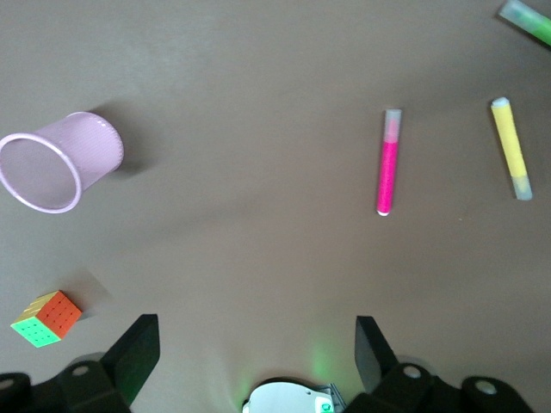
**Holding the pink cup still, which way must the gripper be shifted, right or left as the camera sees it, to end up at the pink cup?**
left

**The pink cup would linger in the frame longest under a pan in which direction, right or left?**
left

